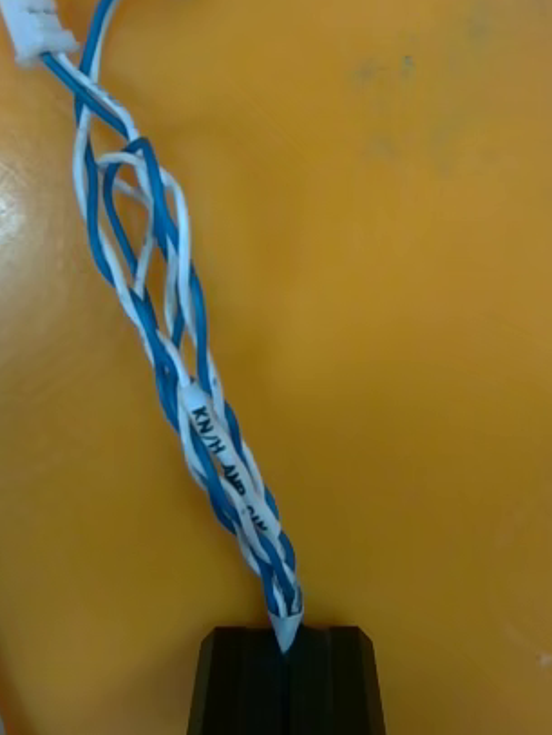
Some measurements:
### The spot at (x=388, y=305) closer than 13 cm to the lens?
Yes.

### Estimate how far from the lens the white plug at (x=37, y=19) is. I need it in cm.
Roughly 7.2 cm.

### The spot at (x=317, y=248) — depth in cm?
Roughly 8.4 cm.

